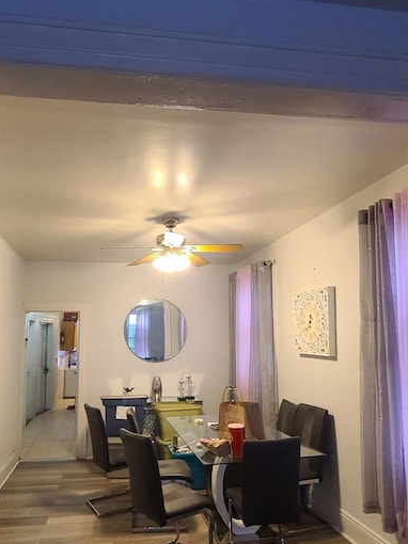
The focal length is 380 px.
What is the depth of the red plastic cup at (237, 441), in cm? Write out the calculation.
Endpoints: (235, 422), (237, 458)
Real span ≈ 24.7 cm
Span in pixels = √((237 − 235)² + (458 − 422)²) = 36 px
Depth = focal length × real span ÷ span in pixels = 380 × 24.7 ÷ 36 = 260.7 cm
